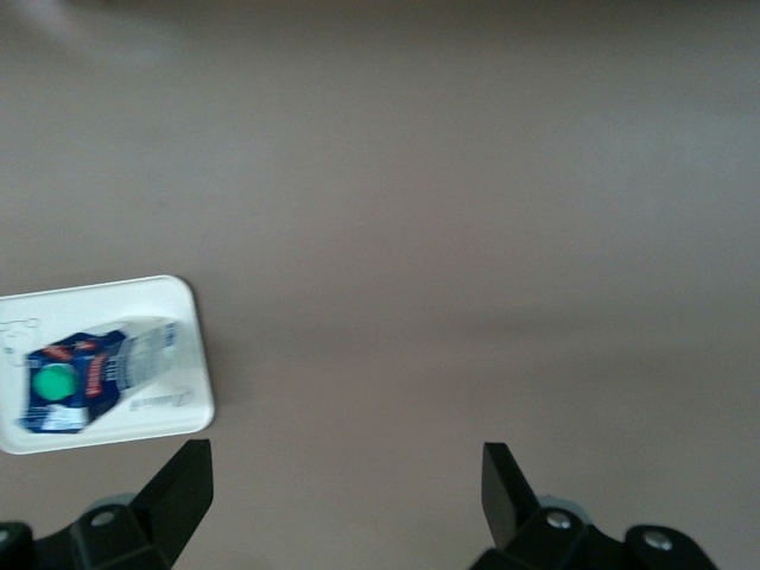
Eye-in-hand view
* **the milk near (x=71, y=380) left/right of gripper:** Left
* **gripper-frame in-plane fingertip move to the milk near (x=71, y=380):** Left by 28.3 cm, then down by 6.1 cm
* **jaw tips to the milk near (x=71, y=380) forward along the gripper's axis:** 26.8 cm
